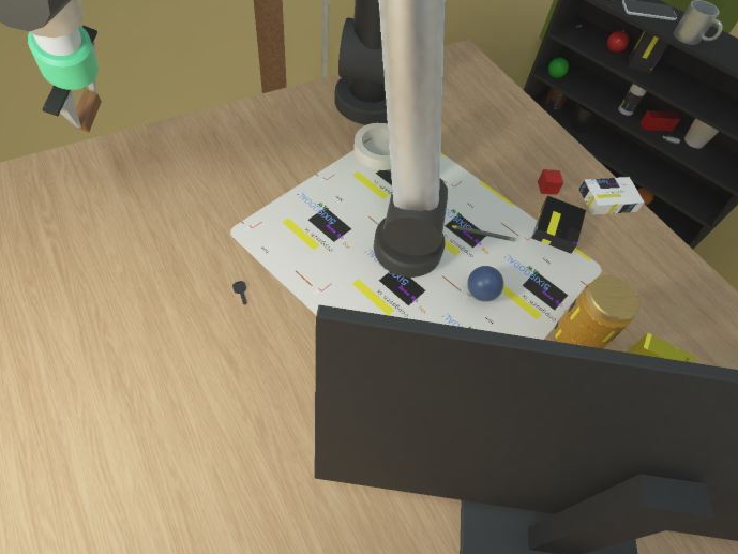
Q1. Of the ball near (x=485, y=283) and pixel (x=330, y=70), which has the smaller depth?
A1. The ball near (x=485, y=283).

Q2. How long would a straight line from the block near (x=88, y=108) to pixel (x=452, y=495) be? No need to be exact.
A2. ~70 centimetres.

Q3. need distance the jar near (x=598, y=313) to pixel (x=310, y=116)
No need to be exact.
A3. ~66 centimetres.

